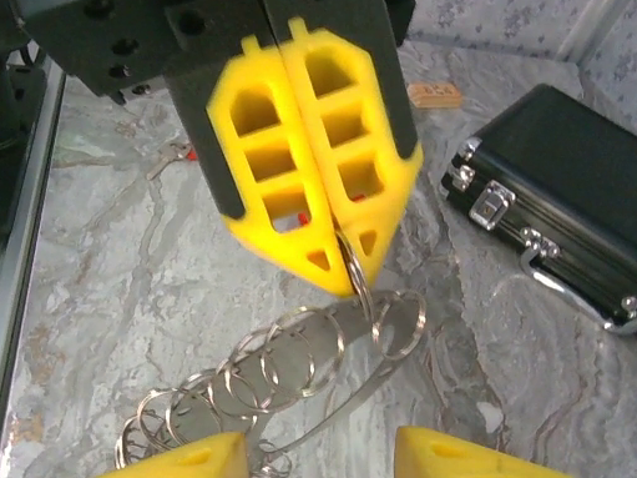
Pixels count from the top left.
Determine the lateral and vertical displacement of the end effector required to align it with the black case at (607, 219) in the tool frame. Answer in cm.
Right by 23 centimeters, down by 6 centimeters.
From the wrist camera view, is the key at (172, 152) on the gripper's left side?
Yes.
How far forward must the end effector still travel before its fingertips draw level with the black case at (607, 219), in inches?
12 inches.
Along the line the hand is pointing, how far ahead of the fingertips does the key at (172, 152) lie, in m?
0.35 meters.
